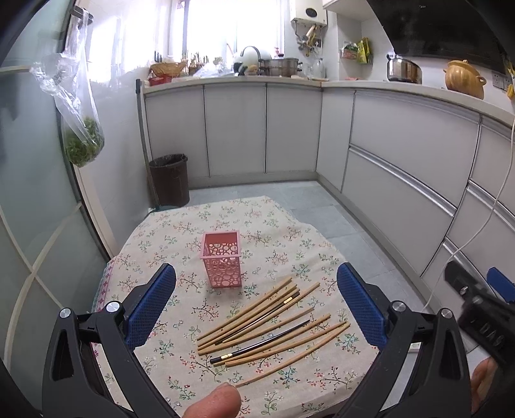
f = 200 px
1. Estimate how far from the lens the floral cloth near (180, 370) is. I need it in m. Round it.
From the viewpoint of this photo, the floral cloth near (180, 370) is 0.24 metres away.
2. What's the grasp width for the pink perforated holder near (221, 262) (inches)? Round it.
The width across the pink perforated holder near (221, 262) works out to 3 inches.
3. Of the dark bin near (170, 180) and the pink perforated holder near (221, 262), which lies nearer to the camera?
Between the pink perforated holder near (221, 262) and the dark bin near (170, 180), the nearer to the camera turns out to be the pink perforated holder.
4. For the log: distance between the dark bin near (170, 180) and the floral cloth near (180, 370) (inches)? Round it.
The Euclidean distance from the dark bin near (170, 180) to the floral cloth near (180, 370) measures 40 inches.
